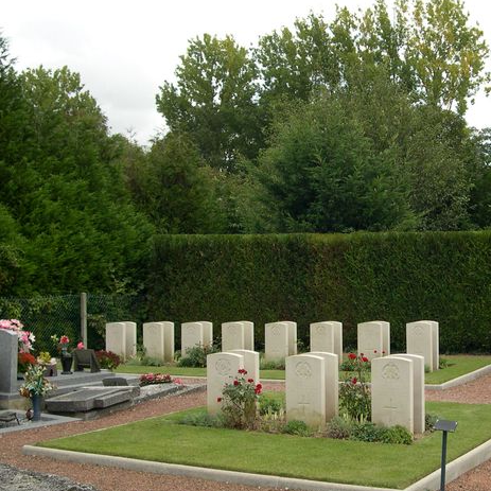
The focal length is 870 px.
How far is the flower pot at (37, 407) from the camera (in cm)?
1252.3
